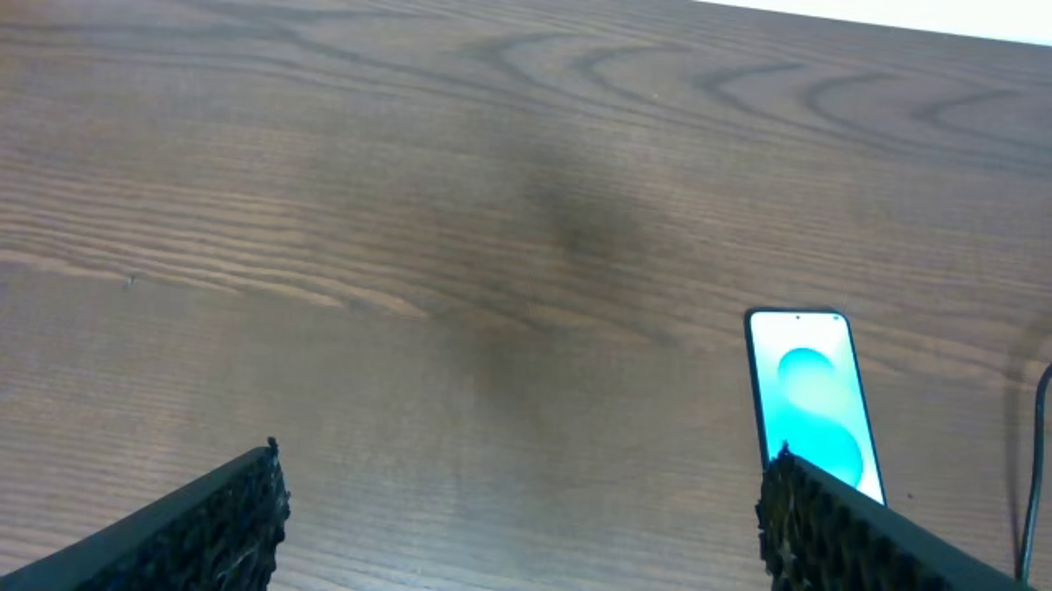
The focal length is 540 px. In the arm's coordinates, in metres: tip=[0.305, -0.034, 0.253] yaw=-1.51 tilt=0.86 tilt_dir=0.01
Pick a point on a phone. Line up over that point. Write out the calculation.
Phone: pixel (816, 401)
Spot straight below the gripper: (500, 510)
Gap right in the picture ~ 0.214 m
Gap up in the picture ~ 0.071 m
Picture right, in the arm's axes = (cos(yaw), sin(yaw)) = (cos(-1.51), sin(-1.51)) = (0.061, -0.998)
Picture up, in the arm's axes = (-sin(yaw), cos(yaw)) = (0.998, 0.061)
Move = gap right * picture right + gap up * picture up = 0.214 * (0.061, -0.998) + 0.071 * (0.998, 0.061) = (0.084, -0.209) m
Goal = tip + move = (0.305, -0.034) + (0.084, -0.209) = (0.389, -0.243) m
Length of the move = sqrt(0.084**2 + (-0.209)**2) = 0.225 m
Lined up before the move (within 0.02 m)? 0.225 >= 0.02, so no
